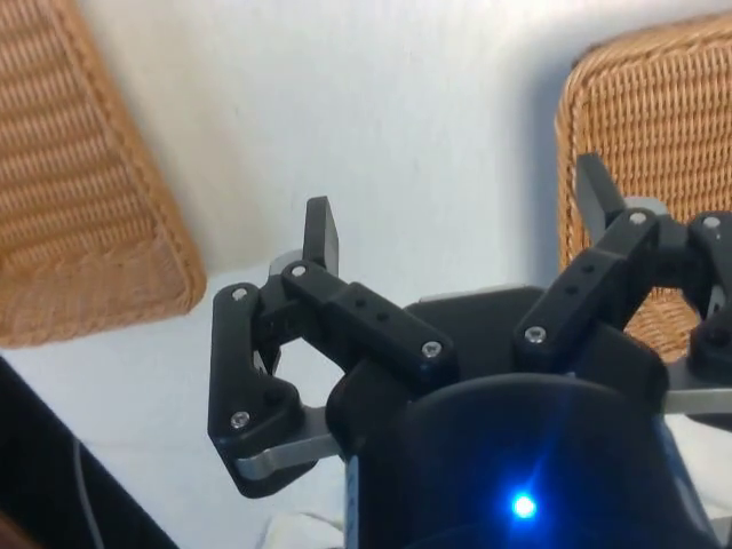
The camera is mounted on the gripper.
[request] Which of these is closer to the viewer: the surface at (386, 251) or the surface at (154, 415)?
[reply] Between the surface at (386, 251) and the surface at (154, 415), the one that comes first in depth is the surface at (386, 251).
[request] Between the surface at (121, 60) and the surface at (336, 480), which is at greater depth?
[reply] Depth comparison of the surface at (121, 60) and the surface at (336, 480): the farther is the surface at (336, 480).
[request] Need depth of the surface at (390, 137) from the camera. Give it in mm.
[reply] The surface at (390, 137) has a depth from the camera of 507 mm.
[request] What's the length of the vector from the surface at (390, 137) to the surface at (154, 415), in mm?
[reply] The estimated distance from the surface at (154, 415) to the surface at (390, 137) is 391 mm.
